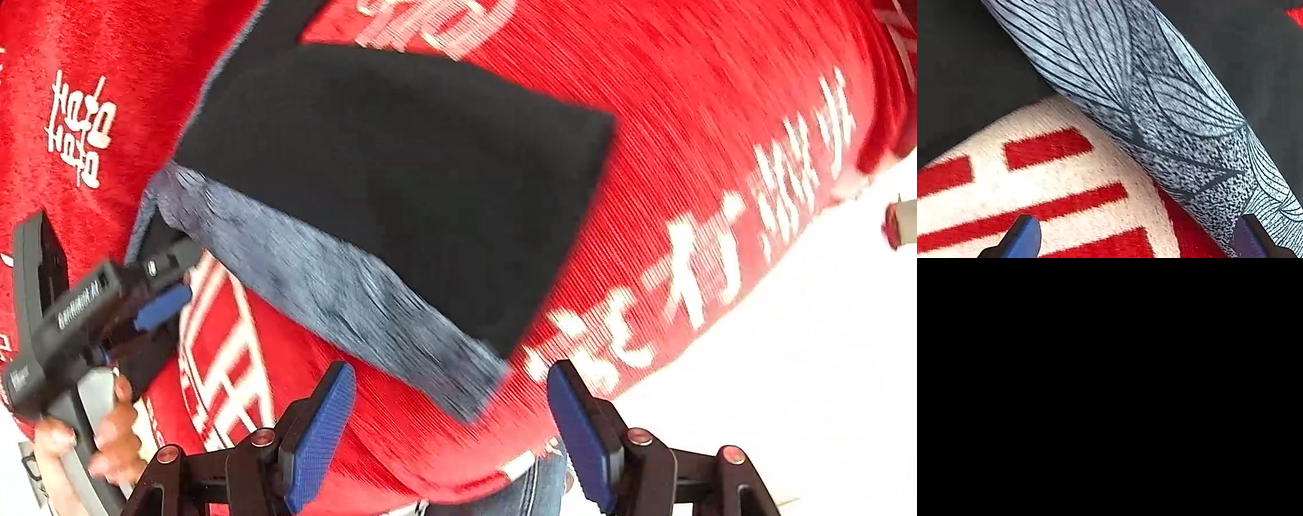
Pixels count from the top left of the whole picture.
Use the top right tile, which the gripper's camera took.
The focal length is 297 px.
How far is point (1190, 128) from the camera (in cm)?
14.9
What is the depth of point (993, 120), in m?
0.13
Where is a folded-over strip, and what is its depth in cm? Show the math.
Pixel: (1135, 77)
Edges: (1087, 116), (1171, 24)
Span in the image = √((1171 - 1087)² + (116 - 24)²) = 125 px
Actual span ≈ 6.6 cm
Distance from the camera = focal length · actual span / span in the image = 297 · 6.6 / 125 = 15.7 cm
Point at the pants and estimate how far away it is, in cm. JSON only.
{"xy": [1183, 10], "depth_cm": 16.1}
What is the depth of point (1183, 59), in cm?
14.9
